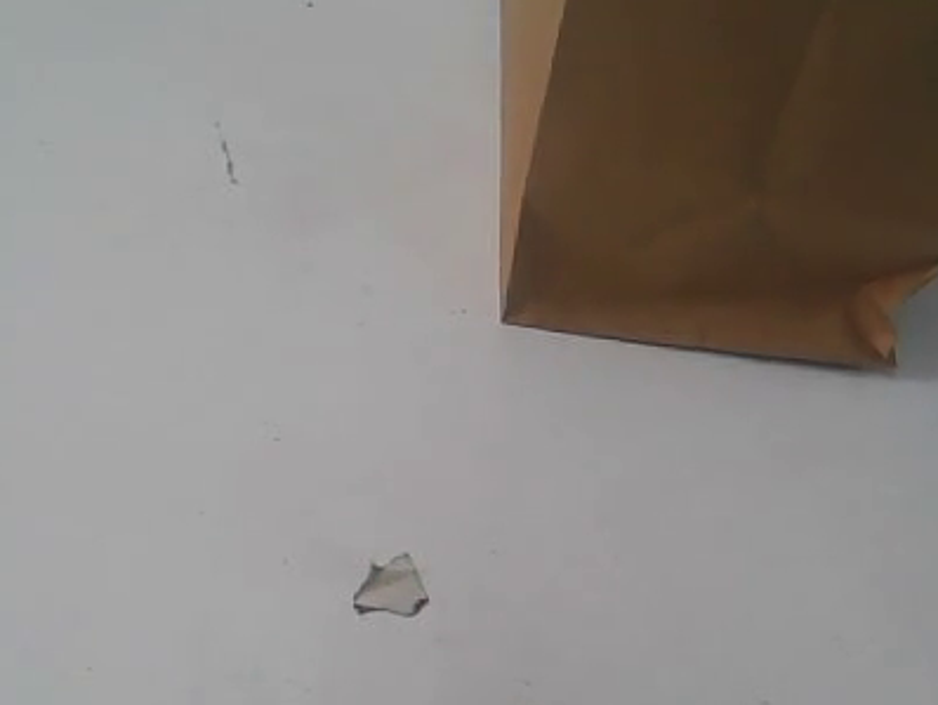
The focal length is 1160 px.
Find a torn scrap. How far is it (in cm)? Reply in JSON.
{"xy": [392, 588], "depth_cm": 33.3}
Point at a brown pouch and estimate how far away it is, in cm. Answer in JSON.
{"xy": [743, 166], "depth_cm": 36.4}
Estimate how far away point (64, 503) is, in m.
0.337
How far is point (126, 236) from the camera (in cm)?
42.1
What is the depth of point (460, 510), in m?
0.357
